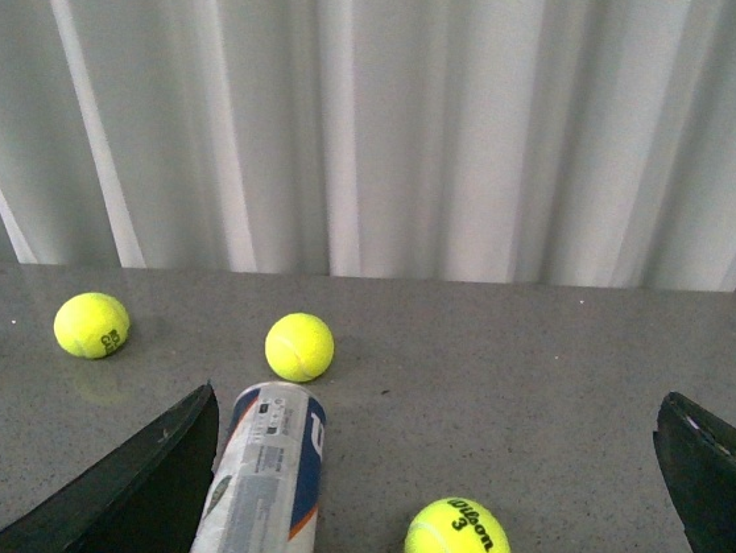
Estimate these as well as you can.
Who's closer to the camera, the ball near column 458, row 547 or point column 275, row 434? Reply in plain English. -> Of the two, the ball near column 458, row 547 and point column 275, row 434, the one nearest the camera is the ball near column 458, row 547.
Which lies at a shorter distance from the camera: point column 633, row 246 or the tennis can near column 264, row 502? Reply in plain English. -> Of point column 633, row 246 and the tennis can near column 264, row 502, the camera is closer to the tennis can near column 264, row 502.
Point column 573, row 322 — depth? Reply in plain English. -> Along the camera's viewing axis, point column 573, row 322 is 24.4 inches out.
